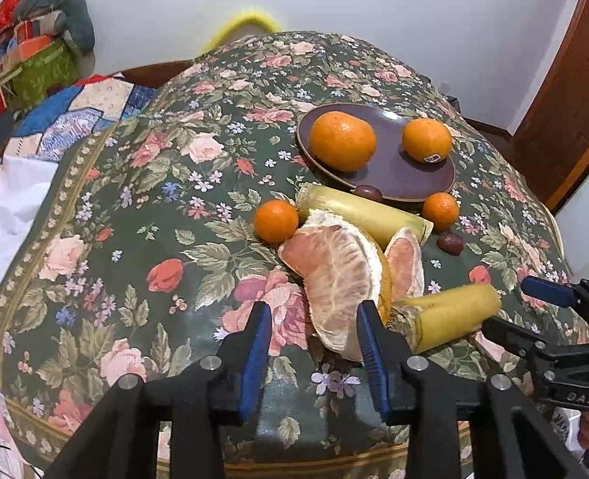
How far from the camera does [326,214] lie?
0.177 m

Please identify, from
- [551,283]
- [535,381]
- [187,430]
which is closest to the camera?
[187,430]

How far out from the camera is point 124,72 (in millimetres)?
720

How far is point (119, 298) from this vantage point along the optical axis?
0.168 m

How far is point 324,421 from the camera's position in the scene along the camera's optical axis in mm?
136

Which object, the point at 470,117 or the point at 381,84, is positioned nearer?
the point at 381,84

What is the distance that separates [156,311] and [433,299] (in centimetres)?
17.3

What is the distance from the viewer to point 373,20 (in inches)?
45.72

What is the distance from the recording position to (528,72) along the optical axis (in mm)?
1329

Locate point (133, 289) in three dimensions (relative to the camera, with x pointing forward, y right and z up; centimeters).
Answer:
(17.4, -11.3, -3.4)

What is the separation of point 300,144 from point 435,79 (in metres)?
1.773

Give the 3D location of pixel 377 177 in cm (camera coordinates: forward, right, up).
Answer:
(29.5, 9.0, 6.8)

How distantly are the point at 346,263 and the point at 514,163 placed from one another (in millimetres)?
2299

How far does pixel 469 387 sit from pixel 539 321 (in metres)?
0.225

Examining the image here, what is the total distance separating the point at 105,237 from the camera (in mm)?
206

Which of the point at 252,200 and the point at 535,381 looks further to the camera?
the point at 252,200

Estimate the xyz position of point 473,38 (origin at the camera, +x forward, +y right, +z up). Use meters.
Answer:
(1.193, 1.103, 1.289)

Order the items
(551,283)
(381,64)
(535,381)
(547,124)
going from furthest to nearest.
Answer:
(547,124)
(381,64)
(551,283)
(535,381)

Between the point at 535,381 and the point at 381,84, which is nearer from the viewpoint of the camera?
the point at 535,381

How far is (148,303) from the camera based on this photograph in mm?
169

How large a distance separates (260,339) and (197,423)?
4.2 cm

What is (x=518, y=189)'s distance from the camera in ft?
1.215

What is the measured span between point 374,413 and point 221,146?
0.267 meters
